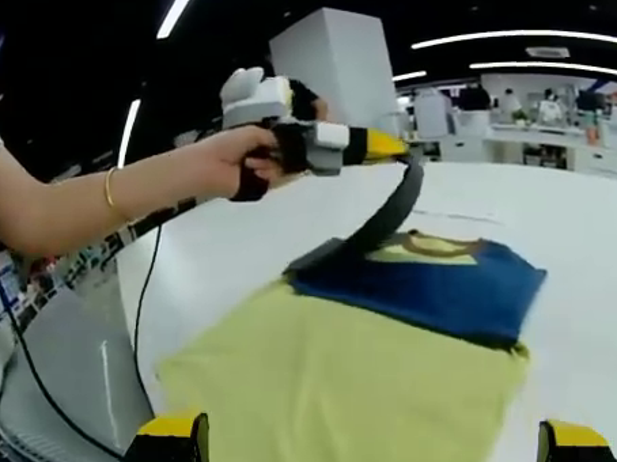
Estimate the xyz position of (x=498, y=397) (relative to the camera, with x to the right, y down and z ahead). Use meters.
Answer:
(0.134, 0.117, 0.148)

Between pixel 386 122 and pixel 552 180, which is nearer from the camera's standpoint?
pixel 552 180

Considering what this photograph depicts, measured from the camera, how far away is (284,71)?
3285mm

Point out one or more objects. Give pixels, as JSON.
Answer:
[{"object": "black cable", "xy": [44, 389]}]

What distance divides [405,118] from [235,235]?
2.462 metres

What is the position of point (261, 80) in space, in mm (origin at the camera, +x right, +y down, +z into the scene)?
(-54, -155, 266)

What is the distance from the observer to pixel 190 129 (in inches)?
180.94

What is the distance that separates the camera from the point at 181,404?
9.78 inches

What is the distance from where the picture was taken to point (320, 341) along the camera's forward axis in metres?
0.278

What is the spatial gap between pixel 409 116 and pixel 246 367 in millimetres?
2918

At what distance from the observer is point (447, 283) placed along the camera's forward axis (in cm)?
29.5

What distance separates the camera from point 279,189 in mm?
1299

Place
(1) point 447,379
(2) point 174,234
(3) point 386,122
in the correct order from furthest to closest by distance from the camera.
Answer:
(3) point 386,122
(2) point 174,234
(1) point 447,379

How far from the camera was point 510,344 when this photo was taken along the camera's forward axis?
0.613 ft

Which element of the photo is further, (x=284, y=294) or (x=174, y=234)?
(x=174, y=234)

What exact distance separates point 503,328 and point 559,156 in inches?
179.27

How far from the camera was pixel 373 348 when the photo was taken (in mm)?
245

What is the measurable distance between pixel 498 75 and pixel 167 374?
629.3 centimetres
